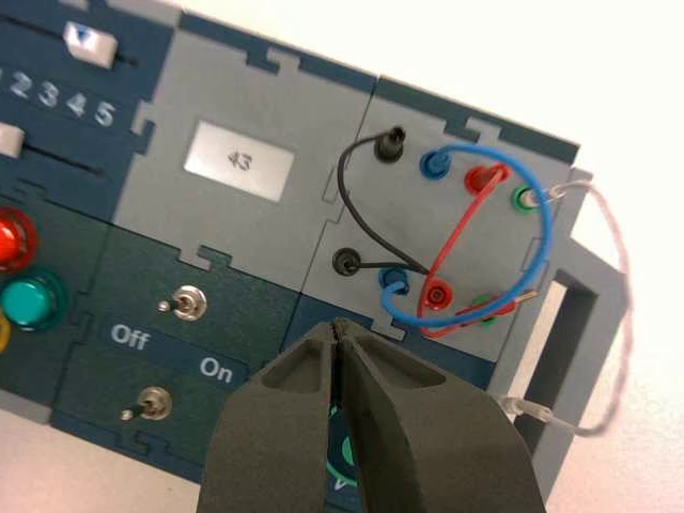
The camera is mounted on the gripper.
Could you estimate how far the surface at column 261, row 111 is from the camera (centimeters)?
Close to 21.2 centimeters.
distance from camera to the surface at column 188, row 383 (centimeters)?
Roughly 21.7 centimeters.
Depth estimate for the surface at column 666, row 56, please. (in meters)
The camera is 0.274 meters from the surface at column 666, row 56.
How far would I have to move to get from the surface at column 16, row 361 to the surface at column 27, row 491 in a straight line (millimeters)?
It comes to 160 millimeters.
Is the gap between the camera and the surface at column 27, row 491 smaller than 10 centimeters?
No.
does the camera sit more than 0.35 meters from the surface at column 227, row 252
No.
